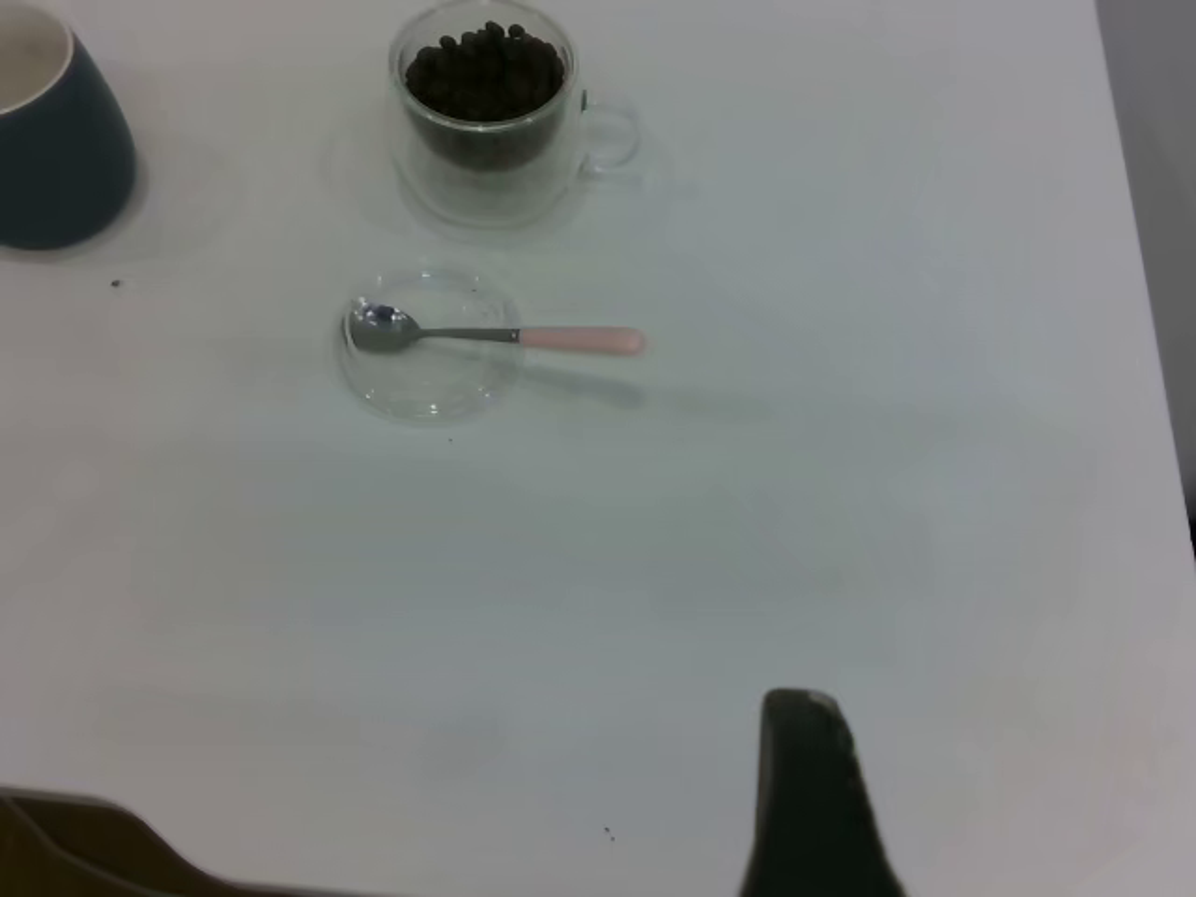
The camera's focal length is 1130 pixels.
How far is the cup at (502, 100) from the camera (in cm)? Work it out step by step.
Real size ≈ 11.3 cm
Opposite edges: (396, 165), (577, 55)
Apparent size = √((577 − 396)² + (165 − 55)²) = 212 px
Depth = focal length × real size / apparent size = 1130 × 11.3 / 212 = 60.2 cm
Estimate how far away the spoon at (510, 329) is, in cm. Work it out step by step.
Real size ≈ 13.8 cm
Opposite edges: (350, 328), (639, 330)
Apparent size = √((639 − 350)² + (330 − 328)²) = 289 px
Depth = focal length × real size / apparent size = 1130 × 13.8 / 289 = 54.0 cm
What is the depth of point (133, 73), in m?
0.611
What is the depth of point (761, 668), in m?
0.477
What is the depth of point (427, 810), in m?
0.443
